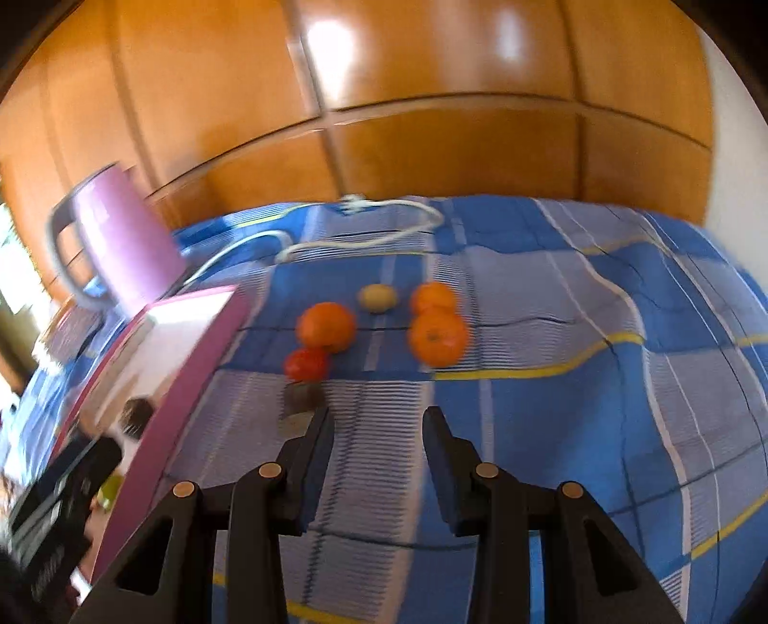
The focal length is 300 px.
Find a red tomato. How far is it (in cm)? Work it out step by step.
Pixel: (307, 363)
Endpoints: (283, 365), (329, 365)
Size in pixels = 329 − 283 = 46 px
True size ≈ 3.2 cm
Distance from the camera = focal length × true size / size in pixels = 300 × 3.2 / 46 = 20.9 cm
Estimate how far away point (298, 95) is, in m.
0.319
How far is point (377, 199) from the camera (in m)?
0.435
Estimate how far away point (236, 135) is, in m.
0.364
